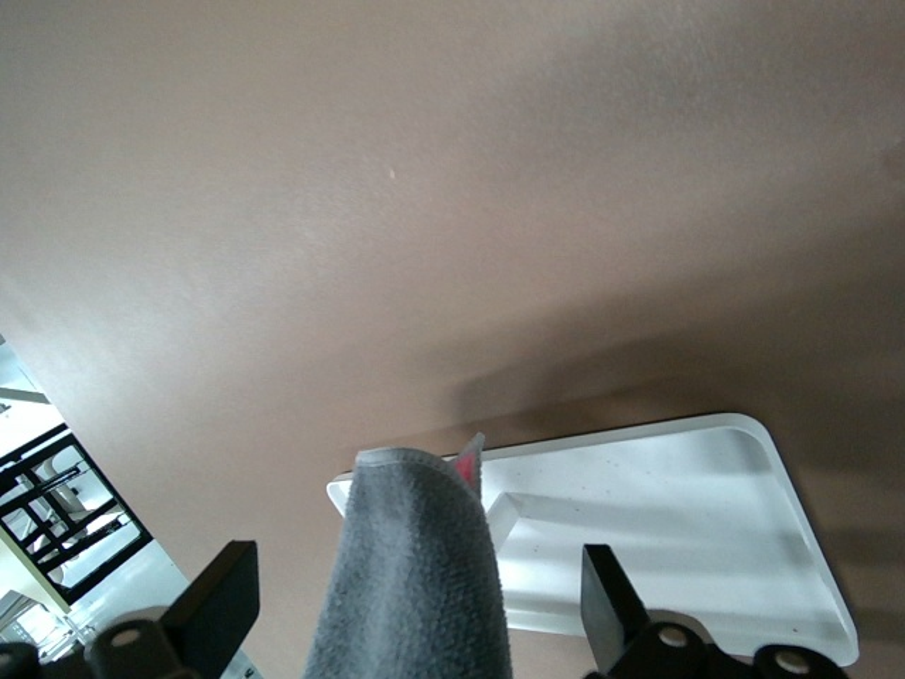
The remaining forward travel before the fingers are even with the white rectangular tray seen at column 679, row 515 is 3.5 centimetres.
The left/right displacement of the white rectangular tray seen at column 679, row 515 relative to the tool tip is 9.1 centimetres to the right.
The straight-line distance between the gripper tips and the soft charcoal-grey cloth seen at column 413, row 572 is 1.7 centimetres.
